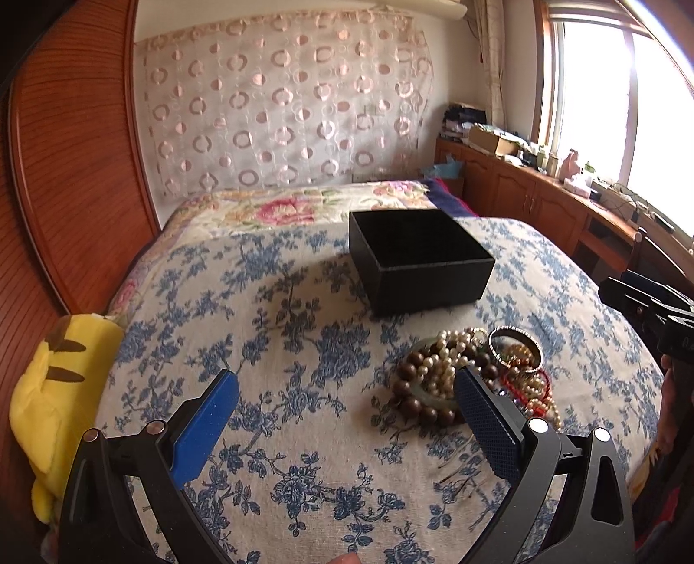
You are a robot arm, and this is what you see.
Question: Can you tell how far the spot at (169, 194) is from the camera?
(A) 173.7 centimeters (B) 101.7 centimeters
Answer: A

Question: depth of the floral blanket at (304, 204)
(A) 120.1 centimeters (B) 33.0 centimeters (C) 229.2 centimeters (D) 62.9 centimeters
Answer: A

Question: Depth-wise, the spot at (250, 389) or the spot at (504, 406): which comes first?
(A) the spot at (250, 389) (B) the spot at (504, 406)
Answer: B

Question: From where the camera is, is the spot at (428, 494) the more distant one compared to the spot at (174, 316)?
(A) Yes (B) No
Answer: B

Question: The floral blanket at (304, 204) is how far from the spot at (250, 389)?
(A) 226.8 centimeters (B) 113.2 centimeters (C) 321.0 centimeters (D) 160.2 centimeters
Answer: B

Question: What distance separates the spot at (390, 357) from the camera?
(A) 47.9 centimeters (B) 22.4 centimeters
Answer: B

